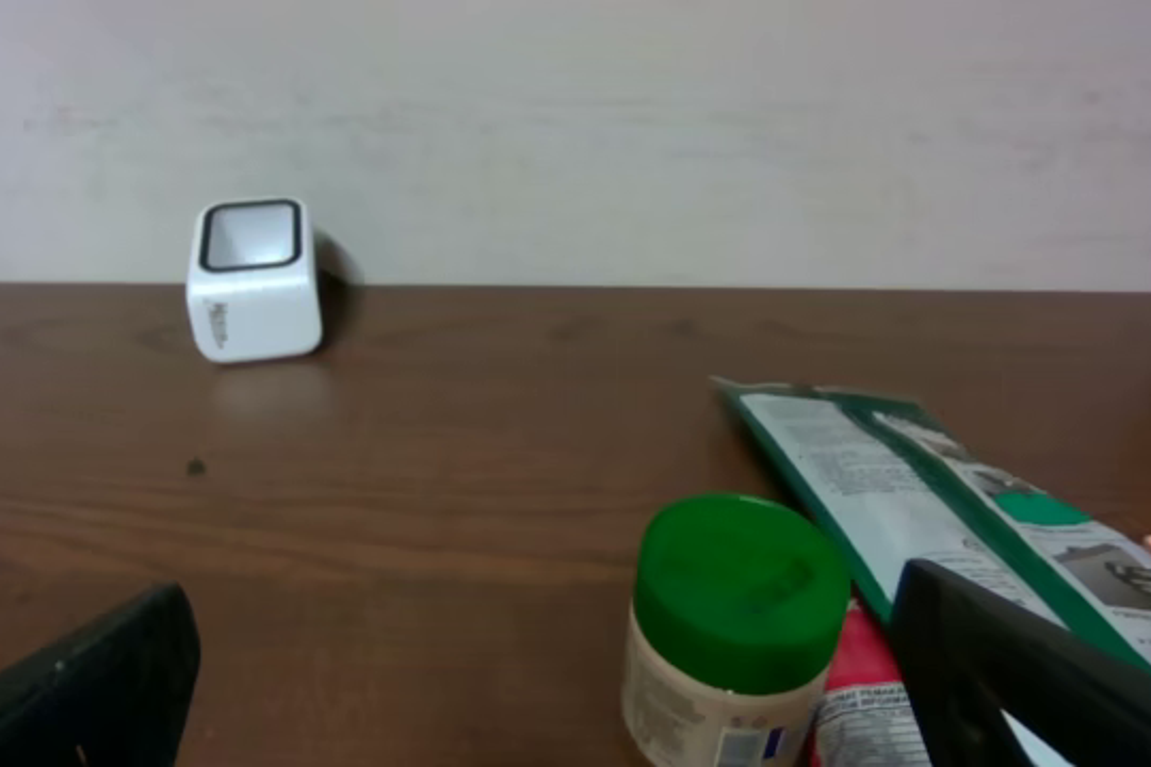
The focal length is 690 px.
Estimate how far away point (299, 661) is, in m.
0.285
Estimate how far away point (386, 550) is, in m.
0.340
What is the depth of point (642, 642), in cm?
21.8
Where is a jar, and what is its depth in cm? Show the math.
Location: (740, 578)
Opposite edges: (629, 619), (833, 653)
Size in pixels = √((833 − 629)² + (653 − 619)²) = 207 px
Physical size ≈ 6.0 cm
Distance = focal length × physical size ÷ size in pixels = 690 × 6.0 ÷ 207 = 20.0 cm
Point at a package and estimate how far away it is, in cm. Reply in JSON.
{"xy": [887, 480], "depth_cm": 31.3}
